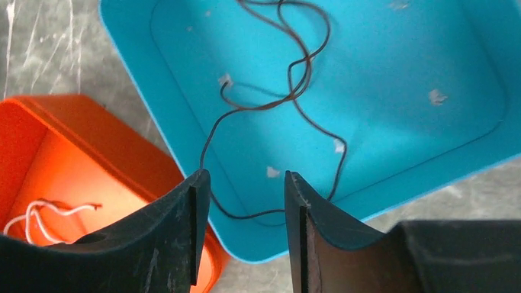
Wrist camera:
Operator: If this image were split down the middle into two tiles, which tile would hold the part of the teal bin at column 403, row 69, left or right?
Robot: Right
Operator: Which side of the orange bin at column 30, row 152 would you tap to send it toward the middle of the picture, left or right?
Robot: Left
